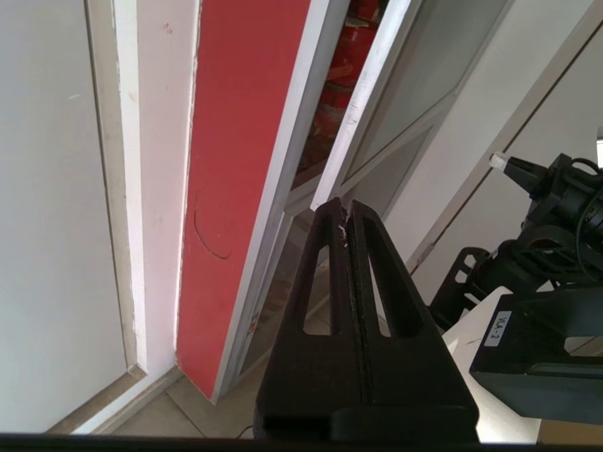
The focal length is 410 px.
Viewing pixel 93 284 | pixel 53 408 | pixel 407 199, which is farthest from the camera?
pixel 407 199

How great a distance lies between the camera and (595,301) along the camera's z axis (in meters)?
0.272

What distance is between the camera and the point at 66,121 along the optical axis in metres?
0.468

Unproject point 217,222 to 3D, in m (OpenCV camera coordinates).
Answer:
(-0.131, -0.005, 0.636)

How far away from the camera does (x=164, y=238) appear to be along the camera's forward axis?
671 mm

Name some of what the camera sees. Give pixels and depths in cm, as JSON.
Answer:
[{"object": "cabinet", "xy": [238, 156], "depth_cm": 53.6}]

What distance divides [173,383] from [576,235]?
1.249 metres

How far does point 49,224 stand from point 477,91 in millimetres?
895

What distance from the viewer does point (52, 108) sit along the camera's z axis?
1.470 feet

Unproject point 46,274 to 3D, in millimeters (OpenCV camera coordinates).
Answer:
(-360, 69, 580)

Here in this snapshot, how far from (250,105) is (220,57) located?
0.067 m

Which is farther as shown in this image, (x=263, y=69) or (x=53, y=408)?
(x=53, y=408)

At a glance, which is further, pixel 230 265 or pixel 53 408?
pixel 53 408

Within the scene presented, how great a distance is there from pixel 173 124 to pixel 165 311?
0.430 meters

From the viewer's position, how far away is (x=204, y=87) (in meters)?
0.523

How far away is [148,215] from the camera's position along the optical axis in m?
0.613

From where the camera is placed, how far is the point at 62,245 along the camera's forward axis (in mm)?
568

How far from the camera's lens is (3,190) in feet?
1.510
